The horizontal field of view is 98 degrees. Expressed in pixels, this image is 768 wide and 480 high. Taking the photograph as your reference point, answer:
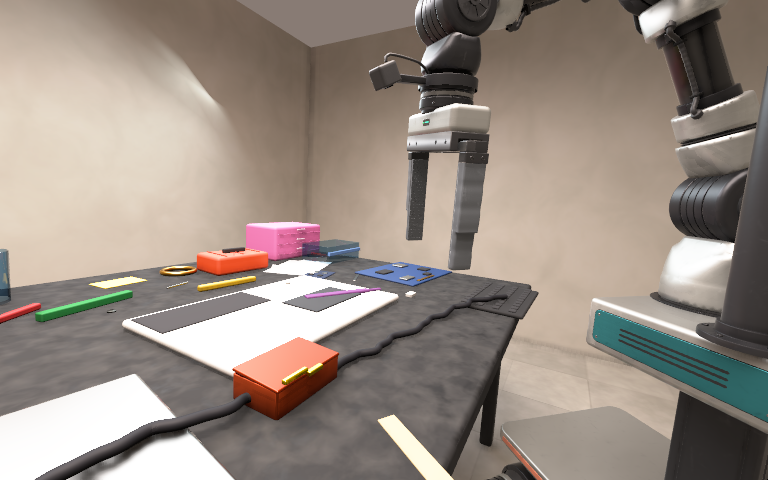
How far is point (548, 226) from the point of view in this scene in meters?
2.536

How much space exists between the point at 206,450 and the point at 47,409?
0.241m

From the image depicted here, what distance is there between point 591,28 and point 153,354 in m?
3.032

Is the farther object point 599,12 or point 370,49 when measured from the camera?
point 370,49

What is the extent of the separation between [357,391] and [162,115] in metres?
2.539

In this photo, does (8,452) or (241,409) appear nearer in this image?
(8,452)

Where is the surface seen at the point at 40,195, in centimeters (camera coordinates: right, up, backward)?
(-187.2, 24.3, -181.3)

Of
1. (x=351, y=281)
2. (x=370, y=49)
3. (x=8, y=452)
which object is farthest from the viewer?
(x=370, y=49)

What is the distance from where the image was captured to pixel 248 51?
2.835 meters

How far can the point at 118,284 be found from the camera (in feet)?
3.621

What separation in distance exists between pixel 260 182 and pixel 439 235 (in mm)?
1719

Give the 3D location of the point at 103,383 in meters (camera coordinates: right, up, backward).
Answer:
(-0.431, -0.221, -0.511)

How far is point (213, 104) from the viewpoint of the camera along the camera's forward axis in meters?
2.614

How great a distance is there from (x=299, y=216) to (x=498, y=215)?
204.6cm

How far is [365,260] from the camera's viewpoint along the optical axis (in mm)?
1801

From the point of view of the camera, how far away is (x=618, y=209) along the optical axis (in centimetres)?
231.7

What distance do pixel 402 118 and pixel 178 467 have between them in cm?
302.1

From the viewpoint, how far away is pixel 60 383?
0.553 metres

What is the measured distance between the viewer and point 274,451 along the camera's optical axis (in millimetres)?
433

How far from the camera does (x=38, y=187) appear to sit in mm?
1803

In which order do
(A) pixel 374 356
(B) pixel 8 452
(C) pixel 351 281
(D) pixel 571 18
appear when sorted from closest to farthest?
1. (B) pixel 8 452
2. (A) pixel 374 356
3. (C) pixel 351 281
4. (D) pixel 571 18

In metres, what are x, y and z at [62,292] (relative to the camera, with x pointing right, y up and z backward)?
(-0.971, -0.159, -1.005)
